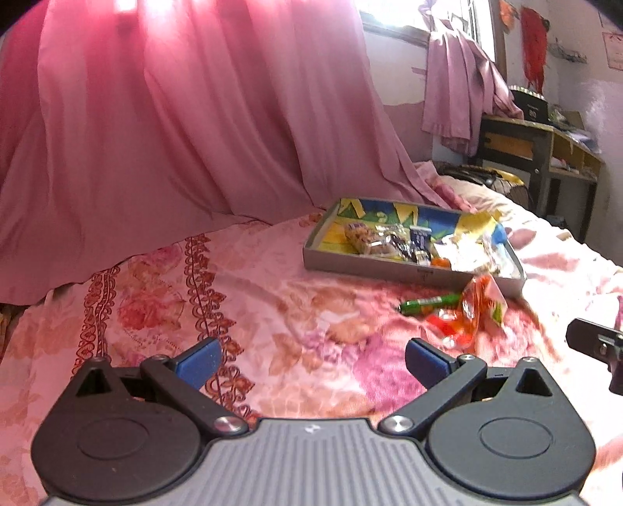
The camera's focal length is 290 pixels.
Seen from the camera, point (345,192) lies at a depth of 0.755 m.
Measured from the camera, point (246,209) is 0.652 m away.
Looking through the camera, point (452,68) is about 0.722 m away.
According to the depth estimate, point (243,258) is 0.476 m from the camera.
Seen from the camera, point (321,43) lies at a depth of 0.581 m.
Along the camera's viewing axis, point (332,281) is 0.416 m out.
